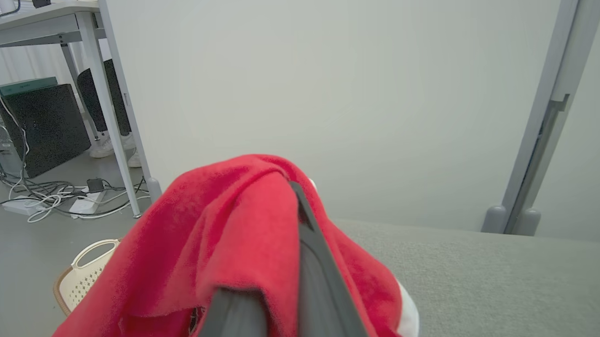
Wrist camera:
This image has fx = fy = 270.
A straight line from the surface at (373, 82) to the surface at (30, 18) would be 121.4 cm long.
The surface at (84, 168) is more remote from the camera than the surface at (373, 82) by 85.4 cm.
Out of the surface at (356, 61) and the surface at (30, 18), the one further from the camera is the surface at (30, 18).
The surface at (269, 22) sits 60.0 cm from the camera.
